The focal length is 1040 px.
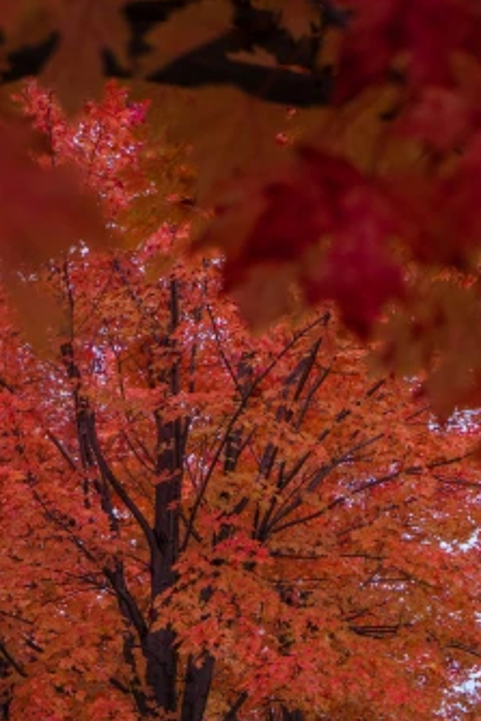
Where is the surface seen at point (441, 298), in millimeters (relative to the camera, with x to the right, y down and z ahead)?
(464, -140, 2367)

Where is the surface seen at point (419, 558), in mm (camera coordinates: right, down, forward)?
(1299, 1434, 7362)

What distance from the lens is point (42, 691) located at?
793 cm

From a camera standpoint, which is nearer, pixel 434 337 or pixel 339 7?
pixel 339 7

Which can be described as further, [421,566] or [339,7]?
[421,566]

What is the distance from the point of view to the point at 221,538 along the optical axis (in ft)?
26.5

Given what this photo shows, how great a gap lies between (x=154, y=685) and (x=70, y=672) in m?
0.66

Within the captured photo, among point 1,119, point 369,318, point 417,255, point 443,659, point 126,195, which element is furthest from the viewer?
point 443,659

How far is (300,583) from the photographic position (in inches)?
316

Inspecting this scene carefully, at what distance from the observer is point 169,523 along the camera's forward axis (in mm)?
8184

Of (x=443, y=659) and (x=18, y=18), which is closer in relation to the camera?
(x=18, y=18)

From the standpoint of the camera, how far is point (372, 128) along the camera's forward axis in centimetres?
210

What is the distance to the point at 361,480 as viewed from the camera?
28.1 feet

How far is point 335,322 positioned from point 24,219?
519 centimetres

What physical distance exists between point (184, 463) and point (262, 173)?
6.72 m

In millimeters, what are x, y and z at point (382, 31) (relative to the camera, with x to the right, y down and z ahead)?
(209, -476, 1521)

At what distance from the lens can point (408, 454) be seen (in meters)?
7.50

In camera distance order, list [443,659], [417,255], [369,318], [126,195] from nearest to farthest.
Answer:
1. [369,318]
2. [417,255]
3. [126,195]
4. [443,659]

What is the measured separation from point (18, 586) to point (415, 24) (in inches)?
276

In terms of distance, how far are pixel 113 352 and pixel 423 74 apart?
7.02 m

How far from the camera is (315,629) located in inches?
303

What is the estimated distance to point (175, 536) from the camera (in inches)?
326

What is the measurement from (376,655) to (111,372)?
300cm
